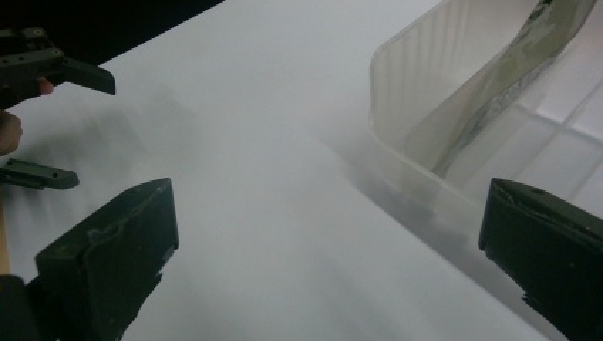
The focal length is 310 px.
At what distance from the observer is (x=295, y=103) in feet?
0.98

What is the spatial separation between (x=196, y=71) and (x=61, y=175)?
0.611ft

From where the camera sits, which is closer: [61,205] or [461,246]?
[461,246]

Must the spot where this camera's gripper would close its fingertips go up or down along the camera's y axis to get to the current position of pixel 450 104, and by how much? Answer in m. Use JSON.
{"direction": "up", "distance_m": 0.048}

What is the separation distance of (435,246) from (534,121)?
0.13 m

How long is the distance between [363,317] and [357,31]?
11.70 inches

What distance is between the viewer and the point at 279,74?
0.33 m

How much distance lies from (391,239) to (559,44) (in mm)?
138

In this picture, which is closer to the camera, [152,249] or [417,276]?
[152,249]

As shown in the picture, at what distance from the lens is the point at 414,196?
212 mm

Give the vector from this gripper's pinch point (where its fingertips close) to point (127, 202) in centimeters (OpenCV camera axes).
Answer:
(-5.0, -0.1, -4.0)

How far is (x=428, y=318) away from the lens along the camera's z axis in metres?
0.17

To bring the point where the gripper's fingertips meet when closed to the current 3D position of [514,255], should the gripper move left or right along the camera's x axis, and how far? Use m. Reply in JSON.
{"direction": "right", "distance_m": 0.044}

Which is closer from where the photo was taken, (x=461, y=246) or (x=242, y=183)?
(x=461, y=246)

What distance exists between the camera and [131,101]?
1.136 ft

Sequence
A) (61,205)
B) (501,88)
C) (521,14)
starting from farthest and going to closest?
(61,205)
(521,14)
(501,88)

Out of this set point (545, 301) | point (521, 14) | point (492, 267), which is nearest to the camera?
point (545, 301)

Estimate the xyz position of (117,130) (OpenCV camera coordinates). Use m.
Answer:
(-0.192, -0.043, 0.323)

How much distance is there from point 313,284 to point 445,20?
197 mm

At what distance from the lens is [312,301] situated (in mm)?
192

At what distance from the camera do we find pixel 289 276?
0.669ft

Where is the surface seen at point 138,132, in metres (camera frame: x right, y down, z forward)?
(-0.165, -0.039, 0.314)

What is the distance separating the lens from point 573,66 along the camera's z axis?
219 mm

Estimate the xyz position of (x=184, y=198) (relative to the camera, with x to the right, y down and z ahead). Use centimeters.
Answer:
(-9.7, 2.2, 25.7)

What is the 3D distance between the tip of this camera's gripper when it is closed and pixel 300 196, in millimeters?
126

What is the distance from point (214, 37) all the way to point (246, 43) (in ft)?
0.17

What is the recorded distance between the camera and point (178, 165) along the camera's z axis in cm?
27.9
